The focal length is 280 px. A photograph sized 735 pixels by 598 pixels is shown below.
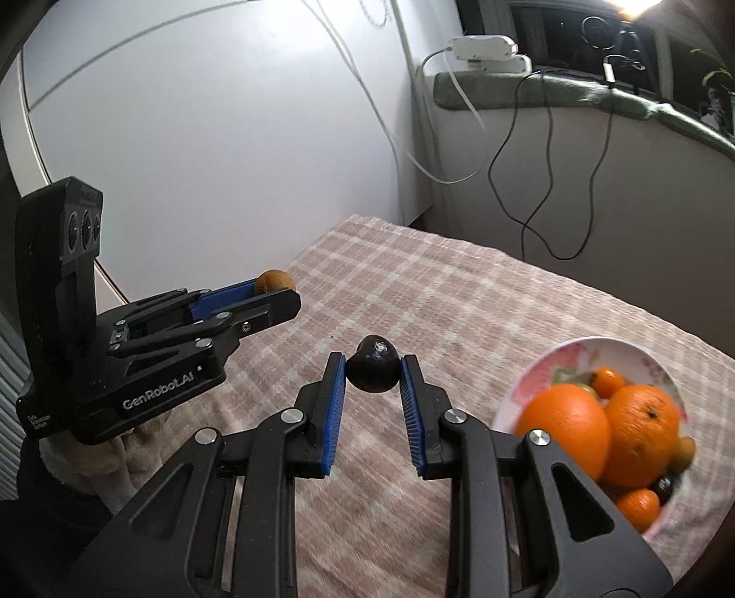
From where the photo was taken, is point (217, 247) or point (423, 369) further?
point (217, 247)

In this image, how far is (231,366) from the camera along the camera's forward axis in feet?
0.92

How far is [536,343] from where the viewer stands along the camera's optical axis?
0.22m

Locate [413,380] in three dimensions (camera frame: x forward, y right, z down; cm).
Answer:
(9.9, 1.6, 3.3)

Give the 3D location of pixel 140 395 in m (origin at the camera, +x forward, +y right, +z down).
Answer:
(0.073, -0.084, 0.039)

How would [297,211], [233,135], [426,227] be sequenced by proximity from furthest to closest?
1. [426,227]
2. [297,211]
3. [233,135]

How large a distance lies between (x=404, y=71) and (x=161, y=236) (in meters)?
0.52

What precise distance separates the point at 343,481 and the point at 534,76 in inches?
23.78

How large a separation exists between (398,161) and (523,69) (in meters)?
0.33

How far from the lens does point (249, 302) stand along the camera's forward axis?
0.458 ft

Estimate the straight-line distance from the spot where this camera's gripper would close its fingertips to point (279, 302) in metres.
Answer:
0.06

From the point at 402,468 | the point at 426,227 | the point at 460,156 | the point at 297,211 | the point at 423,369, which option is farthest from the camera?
the point at 426,227

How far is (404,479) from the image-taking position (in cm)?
16.8

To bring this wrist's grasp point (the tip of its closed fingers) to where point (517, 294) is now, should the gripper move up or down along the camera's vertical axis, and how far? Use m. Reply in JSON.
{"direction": "up", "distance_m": 0.033}

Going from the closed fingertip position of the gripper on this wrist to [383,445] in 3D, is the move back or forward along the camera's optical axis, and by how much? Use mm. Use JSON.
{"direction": "forward", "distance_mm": 63}

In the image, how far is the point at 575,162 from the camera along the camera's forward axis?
1.158ft

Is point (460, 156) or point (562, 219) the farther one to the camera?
point (460, 156)

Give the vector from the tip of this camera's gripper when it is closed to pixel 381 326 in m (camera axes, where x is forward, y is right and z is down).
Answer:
(0.148, 0.011, -0.001)

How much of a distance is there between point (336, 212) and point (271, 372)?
0.29 m

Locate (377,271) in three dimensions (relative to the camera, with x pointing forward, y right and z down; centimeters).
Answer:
(33.7, 1.0, -2.2)

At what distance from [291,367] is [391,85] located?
512mm

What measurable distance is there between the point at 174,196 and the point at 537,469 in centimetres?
37.7

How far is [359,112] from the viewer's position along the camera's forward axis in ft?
1.36

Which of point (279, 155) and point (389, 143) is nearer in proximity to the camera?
point (279, 155)

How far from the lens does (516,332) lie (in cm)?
23.2

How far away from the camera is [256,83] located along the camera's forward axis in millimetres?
275

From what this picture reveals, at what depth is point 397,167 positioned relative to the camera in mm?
535
